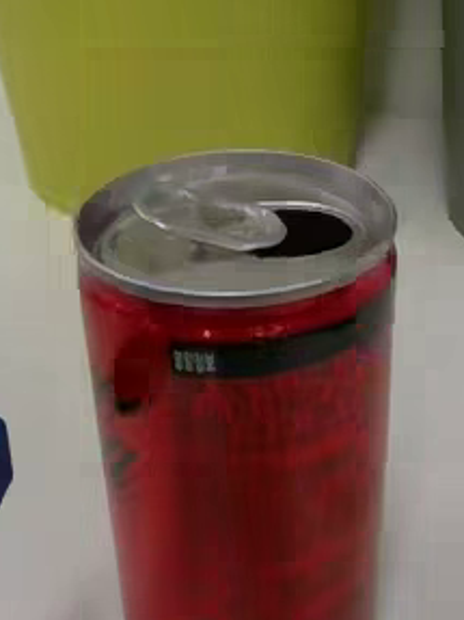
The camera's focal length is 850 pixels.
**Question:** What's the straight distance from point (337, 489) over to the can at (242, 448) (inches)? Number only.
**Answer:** 0.8

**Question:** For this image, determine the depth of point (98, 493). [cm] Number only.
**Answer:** 23.4

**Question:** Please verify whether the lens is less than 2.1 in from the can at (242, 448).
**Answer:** No

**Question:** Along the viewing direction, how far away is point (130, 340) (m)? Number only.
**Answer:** 0.127

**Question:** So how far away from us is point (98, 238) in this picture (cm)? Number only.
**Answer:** 13.5

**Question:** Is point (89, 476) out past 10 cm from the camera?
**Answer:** Yes

